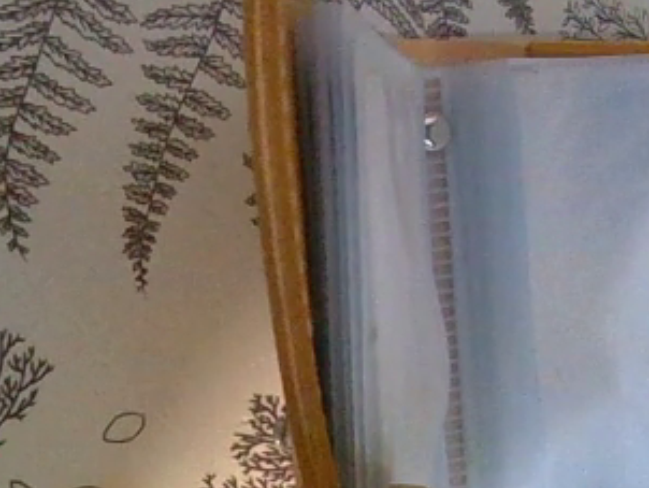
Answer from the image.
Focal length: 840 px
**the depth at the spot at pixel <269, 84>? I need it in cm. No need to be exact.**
7 cm.

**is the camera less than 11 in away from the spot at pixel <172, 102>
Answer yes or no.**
Yes.

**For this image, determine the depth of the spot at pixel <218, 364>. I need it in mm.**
131 mm.

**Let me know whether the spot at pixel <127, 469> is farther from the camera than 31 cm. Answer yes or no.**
No.

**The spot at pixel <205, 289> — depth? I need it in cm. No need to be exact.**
13 cm.

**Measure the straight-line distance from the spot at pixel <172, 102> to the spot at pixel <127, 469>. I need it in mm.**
56 mm.

